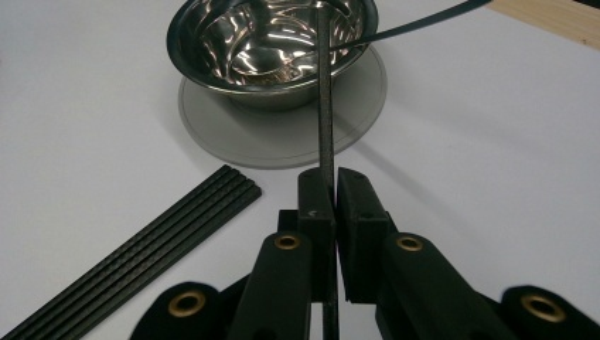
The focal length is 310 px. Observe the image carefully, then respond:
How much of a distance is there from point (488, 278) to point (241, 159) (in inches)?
6.19

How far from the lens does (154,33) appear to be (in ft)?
0.950

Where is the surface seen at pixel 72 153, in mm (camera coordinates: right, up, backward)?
(-165, 12, -222)

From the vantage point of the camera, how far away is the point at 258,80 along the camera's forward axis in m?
0.230

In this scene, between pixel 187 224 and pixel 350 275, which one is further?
pixel 187 224

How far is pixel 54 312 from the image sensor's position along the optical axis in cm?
16.3

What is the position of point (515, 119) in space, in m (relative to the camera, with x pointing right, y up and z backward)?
(0.147, 0.034, -0.208)

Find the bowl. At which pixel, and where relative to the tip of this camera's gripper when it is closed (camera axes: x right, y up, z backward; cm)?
(214, 67), offset (-7.1, 8.2, -11.3)

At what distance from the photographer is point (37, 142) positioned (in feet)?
0.754

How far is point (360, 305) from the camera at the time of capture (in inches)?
6.14

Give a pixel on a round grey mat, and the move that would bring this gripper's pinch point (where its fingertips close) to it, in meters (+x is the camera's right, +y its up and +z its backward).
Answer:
(283, 146), offset (-0.019, 0.022, -0.094)

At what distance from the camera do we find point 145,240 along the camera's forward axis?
17.9 cm

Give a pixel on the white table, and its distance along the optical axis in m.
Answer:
[497, 176], 0.187 m

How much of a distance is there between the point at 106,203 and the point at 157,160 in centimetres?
4.1

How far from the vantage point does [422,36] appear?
26.0 centimetres

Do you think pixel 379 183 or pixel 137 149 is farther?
pixel 137 149

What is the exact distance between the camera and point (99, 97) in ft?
0.822

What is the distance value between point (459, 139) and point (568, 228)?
0.249 ft

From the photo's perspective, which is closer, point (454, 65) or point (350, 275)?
point (350, 275)

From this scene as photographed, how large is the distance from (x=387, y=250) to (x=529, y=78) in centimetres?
23.7

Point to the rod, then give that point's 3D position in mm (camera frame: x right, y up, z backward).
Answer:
[323, 106], at (8, 21, -105)
